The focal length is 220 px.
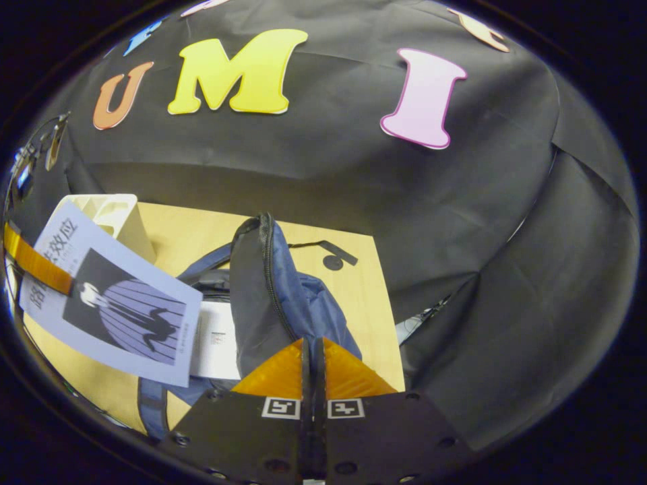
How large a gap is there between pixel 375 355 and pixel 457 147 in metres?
0.58

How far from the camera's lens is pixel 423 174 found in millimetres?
506

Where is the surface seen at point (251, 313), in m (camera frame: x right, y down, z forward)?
(-0.058, 0.064, 0.164)

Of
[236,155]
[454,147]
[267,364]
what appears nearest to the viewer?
[267,364]

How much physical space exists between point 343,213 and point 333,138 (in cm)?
25.2

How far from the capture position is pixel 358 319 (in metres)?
0.47

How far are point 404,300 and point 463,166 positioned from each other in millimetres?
648

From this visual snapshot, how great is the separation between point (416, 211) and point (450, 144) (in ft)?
0.80

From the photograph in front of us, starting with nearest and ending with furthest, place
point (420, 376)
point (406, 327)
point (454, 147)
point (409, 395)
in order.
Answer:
point (409, 395)
point (454, 147)
point (420, 376)
point (406, 327)

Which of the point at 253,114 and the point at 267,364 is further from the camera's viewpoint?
the point at 253,114

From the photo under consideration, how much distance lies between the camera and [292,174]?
0.54 m

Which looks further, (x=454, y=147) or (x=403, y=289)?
(x=403, y=289)

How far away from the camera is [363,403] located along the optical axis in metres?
0.06

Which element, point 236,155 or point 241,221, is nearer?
point 236,155

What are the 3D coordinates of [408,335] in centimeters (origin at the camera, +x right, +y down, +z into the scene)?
(53.8, 62.9, 118.7)

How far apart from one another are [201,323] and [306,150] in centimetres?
48.8

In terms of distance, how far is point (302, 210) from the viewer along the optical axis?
0.65m

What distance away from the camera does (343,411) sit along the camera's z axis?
0.06 metres

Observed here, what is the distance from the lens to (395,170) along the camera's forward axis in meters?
0.51

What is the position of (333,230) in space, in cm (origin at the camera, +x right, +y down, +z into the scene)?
(3.4, -4.7, 71.2)

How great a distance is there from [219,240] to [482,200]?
0.76m

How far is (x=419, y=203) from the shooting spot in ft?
1.87

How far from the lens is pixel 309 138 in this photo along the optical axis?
47.3cm
